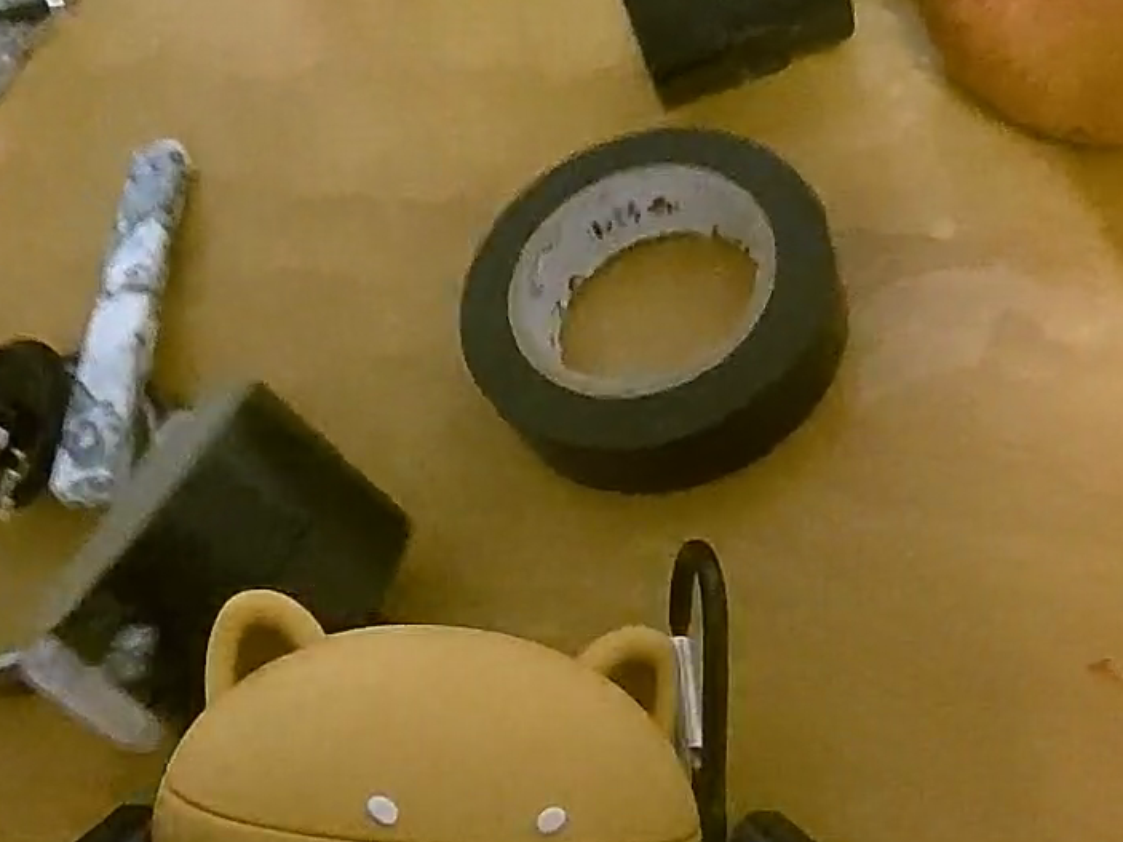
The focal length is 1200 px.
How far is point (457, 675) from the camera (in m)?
0.122
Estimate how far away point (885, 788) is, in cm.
17.9
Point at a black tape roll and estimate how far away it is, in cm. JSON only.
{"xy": [703, 425], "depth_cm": 19.9}
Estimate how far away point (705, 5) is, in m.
0.220
